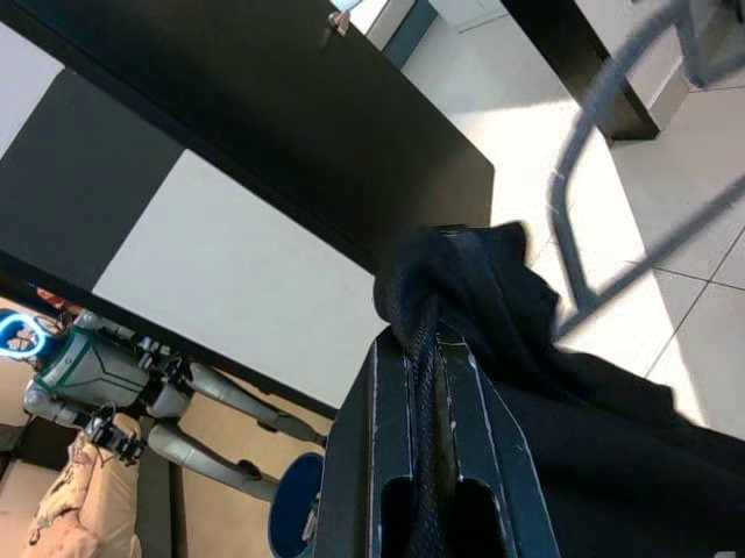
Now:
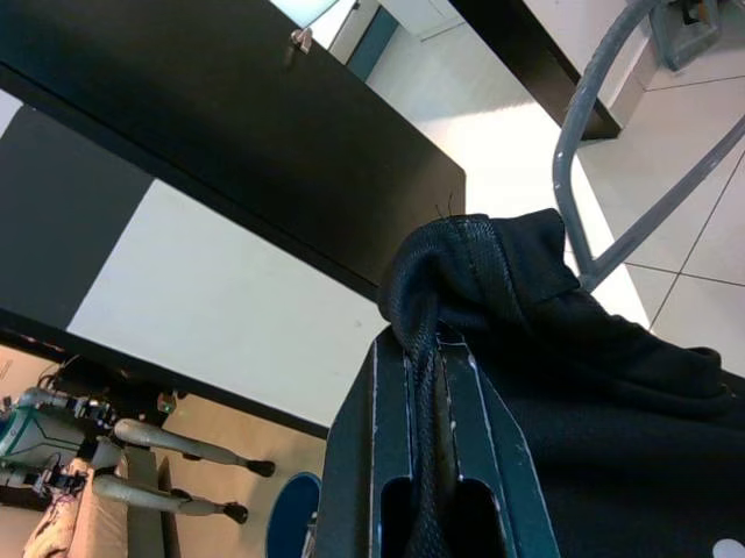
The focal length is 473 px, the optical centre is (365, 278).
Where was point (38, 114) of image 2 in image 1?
[79, 78]
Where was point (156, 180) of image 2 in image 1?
[186, 151]
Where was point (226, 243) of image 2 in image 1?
[251, 219]
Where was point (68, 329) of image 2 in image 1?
[93, 291]
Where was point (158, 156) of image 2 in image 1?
[191, 128]
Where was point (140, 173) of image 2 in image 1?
[171, 143]
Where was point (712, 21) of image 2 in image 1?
out of view
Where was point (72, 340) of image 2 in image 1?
[97, 302]
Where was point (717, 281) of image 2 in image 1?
out of view
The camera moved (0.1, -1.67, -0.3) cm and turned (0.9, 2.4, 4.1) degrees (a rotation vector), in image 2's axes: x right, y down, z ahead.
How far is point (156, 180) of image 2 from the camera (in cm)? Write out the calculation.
Same point in image 1: (186, 151)
Lens distortion: small
Without the rotation = (186, 151) rotated by (-0.9, -2.4, -4.1) degrees = (155, 171)
Parallax in y = 171 - 180 = -9 px, too small to triangulate
Depth by eye ≈ 92.9 cm
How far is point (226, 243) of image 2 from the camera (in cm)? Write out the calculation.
Same point in image 1: (251, 219)
Lens distortion: small
Without the rotation = (251, 219) rotated by (-0.9, -2.4, -4.1) degrees = (226, 235)
Parallax in y = 235 - 243 = -8 px, too small to triangulate
Depth by eye ≈ 98.4 cm
